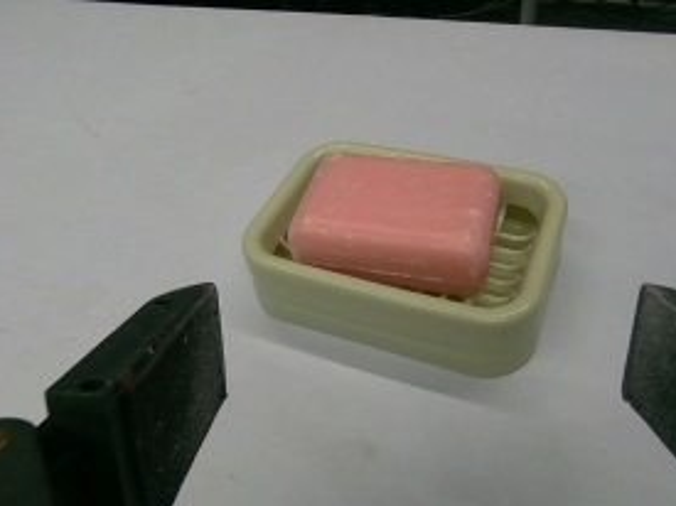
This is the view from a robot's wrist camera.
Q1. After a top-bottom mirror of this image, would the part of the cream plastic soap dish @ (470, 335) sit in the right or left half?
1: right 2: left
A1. 1

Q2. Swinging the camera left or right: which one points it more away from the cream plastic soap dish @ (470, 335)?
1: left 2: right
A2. 1

